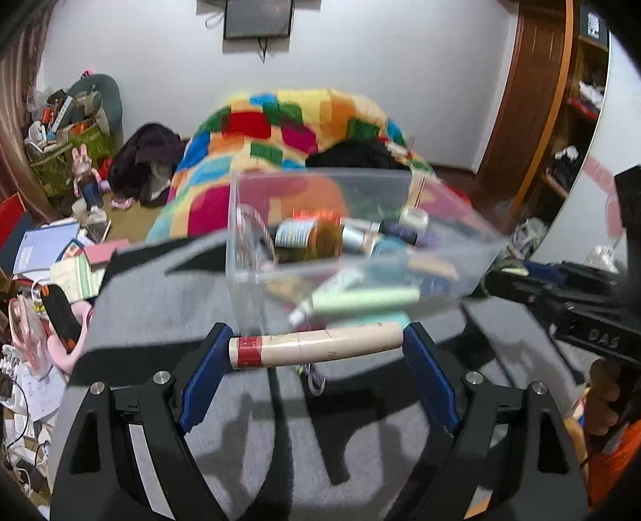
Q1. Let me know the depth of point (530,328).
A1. 0.216 m

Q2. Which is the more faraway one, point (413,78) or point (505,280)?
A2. Point (413,78)

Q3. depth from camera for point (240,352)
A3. 0.103 m

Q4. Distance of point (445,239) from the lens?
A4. 0.298 m

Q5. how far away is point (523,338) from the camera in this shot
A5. 0.205 m

